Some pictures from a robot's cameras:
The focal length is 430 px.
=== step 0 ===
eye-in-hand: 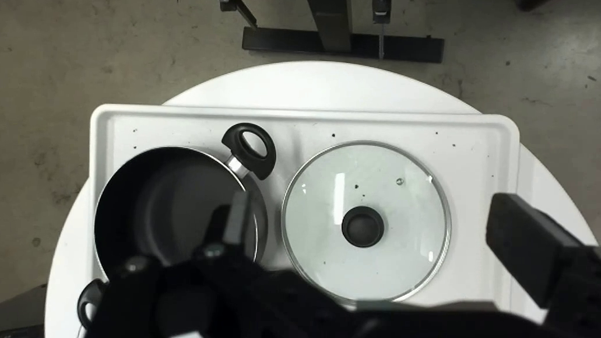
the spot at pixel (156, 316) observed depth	0.09 m
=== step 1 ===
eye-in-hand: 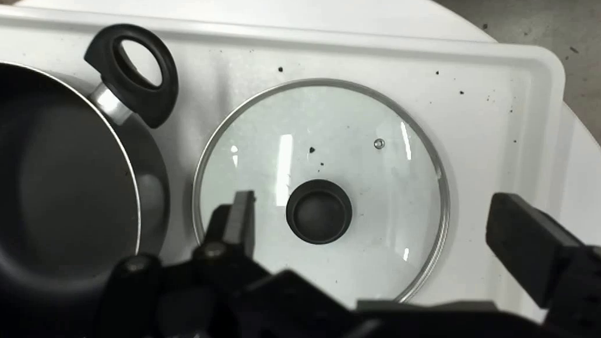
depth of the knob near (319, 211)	0.36 m
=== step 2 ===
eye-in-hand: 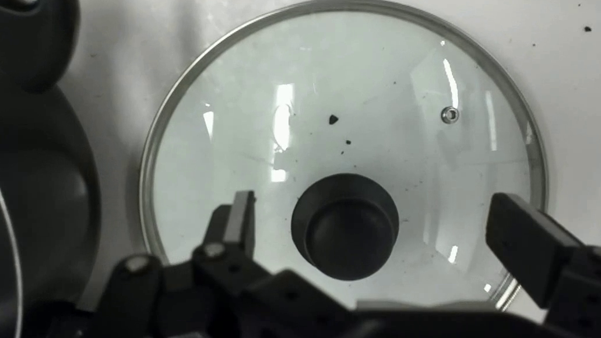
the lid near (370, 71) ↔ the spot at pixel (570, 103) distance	0.11 m
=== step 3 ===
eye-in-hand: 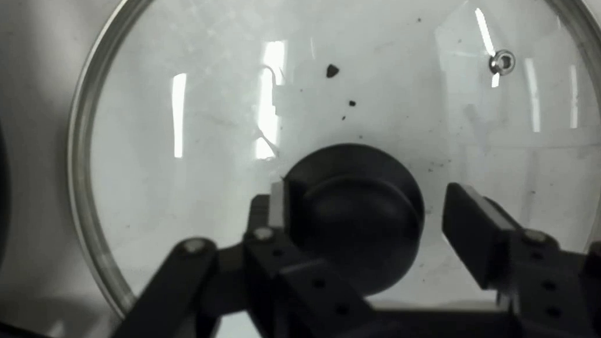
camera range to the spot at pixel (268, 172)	0.20 m
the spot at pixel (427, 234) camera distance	0.20 m
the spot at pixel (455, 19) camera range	0.17 m
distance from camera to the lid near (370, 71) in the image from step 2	0.24 m
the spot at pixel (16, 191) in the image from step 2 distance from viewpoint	0.19 m
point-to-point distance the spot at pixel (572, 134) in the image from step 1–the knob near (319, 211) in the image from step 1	0.25 m
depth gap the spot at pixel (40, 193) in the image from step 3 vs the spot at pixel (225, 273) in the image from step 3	0.09 m
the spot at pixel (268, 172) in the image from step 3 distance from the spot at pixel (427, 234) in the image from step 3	0.08 m
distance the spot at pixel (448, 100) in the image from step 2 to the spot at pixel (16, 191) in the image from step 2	0.22 m
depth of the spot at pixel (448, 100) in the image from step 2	0.25 m
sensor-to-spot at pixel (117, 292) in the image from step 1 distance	0.10 m
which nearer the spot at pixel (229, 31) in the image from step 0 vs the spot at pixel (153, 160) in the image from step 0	the spot at pixel (153, 160) in the image from step 0
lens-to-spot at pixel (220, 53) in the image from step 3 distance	0.19 m
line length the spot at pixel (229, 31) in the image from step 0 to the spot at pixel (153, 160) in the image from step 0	0.89 m
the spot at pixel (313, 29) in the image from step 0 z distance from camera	1.35 m
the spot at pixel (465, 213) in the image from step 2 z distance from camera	0.27 m
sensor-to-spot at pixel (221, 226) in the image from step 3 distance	0.21 m
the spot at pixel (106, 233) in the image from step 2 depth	0.28 m
